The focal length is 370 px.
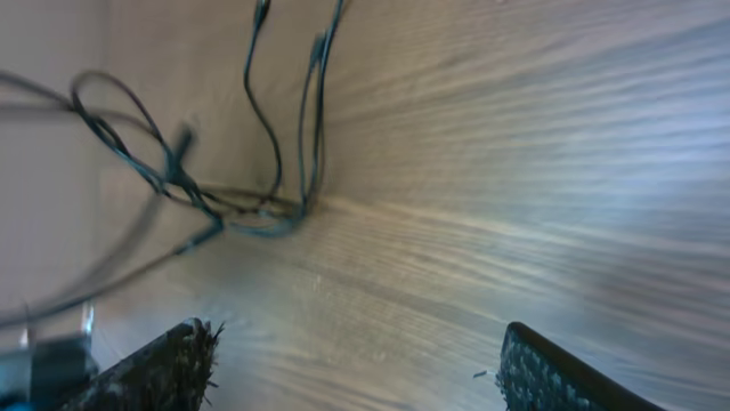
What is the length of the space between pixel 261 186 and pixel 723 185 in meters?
0.393

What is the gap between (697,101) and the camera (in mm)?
196

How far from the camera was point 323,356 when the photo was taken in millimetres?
368

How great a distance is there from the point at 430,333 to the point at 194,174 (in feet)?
1.364

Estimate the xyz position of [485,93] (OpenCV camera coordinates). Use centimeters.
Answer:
(9.1, -8.1, 27.0)

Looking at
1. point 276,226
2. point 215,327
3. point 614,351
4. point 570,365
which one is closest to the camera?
point 570,365

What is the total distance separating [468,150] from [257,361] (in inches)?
13.59

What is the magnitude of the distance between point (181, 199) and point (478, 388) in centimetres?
48.8

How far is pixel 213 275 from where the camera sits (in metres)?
0.500

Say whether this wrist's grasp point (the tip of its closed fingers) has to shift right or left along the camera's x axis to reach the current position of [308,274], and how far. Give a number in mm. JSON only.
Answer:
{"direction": "left", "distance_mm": 55}

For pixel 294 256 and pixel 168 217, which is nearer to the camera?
pixel 294 256

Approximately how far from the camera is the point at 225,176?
0.489 m

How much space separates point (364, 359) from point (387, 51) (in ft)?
0.905

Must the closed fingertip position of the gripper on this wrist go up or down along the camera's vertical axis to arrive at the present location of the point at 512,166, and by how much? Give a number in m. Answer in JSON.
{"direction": "up", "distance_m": 0.061}

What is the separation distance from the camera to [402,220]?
1.027ft

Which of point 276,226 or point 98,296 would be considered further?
point 98,296

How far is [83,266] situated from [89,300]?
81 mm

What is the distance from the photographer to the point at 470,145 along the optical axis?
27.6 cm

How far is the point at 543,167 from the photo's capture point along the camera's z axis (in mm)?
244

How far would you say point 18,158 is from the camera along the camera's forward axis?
723 mm

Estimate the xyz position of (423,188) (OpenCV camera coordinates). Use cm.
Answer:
(5.0, -1.2, 30.1)

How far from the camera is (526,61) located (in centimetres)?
25.2

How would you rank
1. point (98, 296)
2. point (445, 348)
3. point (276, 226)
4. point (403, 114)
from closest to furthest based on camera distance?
point (445, 348) → point (403, 114) → point (276, 226) → point (98, 296)

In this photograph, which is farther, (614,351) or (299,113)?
(299,113)

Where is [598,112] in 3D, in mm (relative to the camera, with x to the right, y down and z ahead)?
(145, -56, 225)

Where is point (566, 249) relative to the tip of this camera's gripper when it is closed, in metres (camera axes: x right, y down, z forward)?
(0.131, -0.006, 0.140)

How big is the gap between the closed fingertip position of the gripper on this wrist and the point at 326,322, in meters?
0.286
